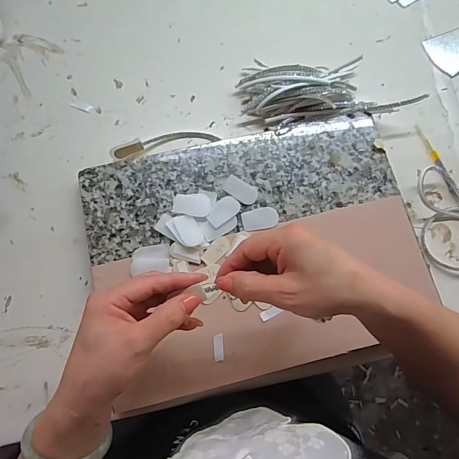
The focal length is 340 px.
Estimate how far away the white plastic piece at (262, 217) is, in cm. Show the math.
Edges: (242, 222), (278, 214)
Physical size ≈ 4.4 cm
Size in pixels = √((278 − 242)² + (222 − 214)²) = 37 px
Distance from the camera = focal length × physical size / size in pixels = 340 × 4.4 / 37 = 40.4 cm
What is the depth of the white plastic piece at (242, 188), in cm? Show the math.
Edges: (224, 181), (256, 200)
Physical size ≈ 4.5 cm
Size in pixels = √((256 − 224)² + (200 − 181)²) = 37 px
Distance from the camera = focal length × physical size / size in pixels = 340 × 4.5 / 37 = 41.4 cm
